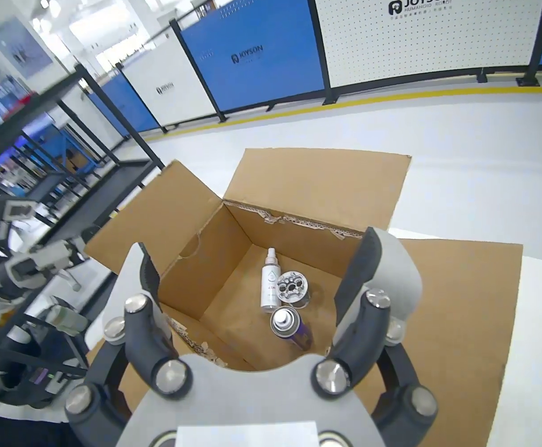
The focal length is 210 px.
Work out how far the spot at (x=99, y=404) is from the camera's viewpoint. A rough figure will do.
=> The spot at (x=99, y=404) sits about 6 centimetres away.
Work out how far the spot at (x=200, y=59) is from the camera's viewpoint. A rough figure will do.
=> The spot at (x=200, y=59) sits about 225 centimetres away.
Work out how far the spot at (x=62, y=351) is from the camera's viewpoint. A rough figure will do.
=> The spot at (x=62, y=351) sits about 93 centimetres away.
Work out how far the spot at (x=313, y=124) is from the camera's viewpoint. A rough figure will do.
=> The spot at (x=313, y=124) sits about 198 centimetres away.
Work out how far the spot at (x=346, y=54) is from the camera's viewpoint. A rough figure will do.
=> The spot at (x=346, y=54) sits about 179 centimetres away.
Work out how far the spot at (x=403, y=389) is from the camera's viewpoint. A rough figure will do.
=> The spot at (x=403, y=389) sits about 7 centimetres away.
